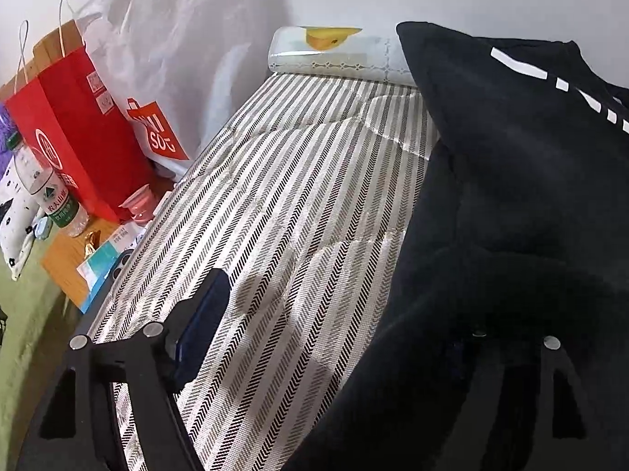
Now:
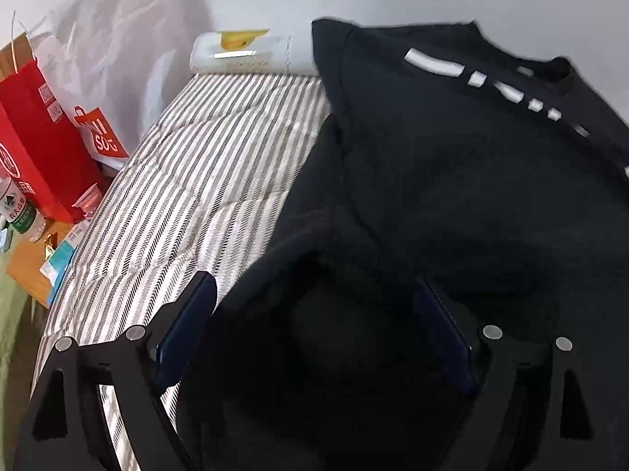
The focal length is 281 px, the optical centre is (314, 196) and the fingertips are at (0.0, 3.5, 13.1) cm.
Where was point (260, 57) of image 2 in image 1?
[354, 59]
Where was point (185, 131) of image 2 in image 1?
[267, 140]
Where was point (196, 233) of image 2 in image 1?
[289, 277]
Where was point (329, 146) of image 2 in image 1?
[446, 176]
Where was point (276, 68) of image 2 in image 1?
[372, 74]
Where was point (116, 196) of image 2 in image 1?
[176, 213]
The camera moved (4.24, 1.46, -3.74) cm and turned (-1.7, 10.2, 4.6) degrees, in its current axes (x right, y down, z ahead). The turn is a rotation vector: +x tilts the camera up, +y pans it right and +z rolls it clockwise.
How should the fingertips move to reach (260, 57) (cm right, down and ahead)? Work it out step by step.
Match in image 1: (354, 59)
Lens distortion: too large to triangulate
Depth by eye ≈ 26.5 cm
Right of the camera ≈ -5.7 cm
Down from the camera ≈ -14.6 cm
Offset = (right, down, depth) − fingertips = (-5.7, -14.6, 26.5) − (0.0, 3.5, 13.1) = (-5.7, -18.1, 13.4) cm
Would closing now pinch that exact spot? no
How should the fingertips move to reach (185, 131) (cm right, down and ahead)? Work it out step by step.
Match in image 1: (267, 140)
Lens distortion: too large to triangulate
Depth by eye ≈ 22.6 cm
Right of the camera ≈ -11.4 cm
Down from the camera ≈ -5.7 cm
Offset = (right, down, depth) − fingertips = (-11.4, -5.7, 22.6) − (0.0, 3.5, 13.1) = (-11.4, -9.2, 9.5) cm
Would closing now pinch that exact spot? no
